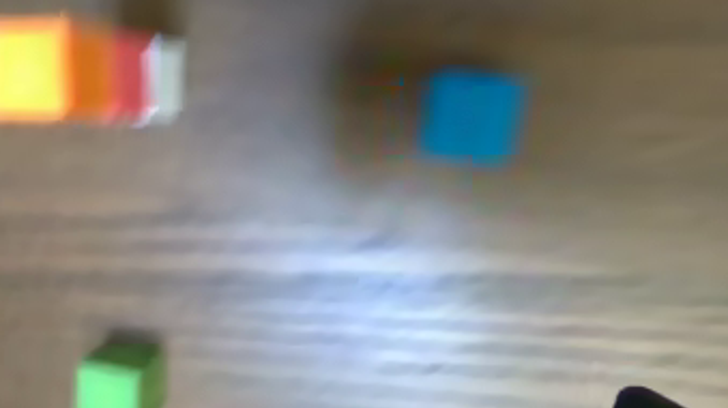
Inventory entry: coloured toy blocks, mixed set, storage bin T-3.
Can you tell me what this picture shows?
A blurry view looking down at a wood-grained surface with a few brightly coloured blocks on it, a patch of glare, and a dark tip at the bottom edge.
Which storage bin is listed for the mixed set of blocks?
Bin T-3.
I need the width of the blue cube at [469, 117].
0.029 m
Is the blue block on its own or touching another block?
On its own.
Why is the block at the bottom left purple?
It isn't purple; it's green.
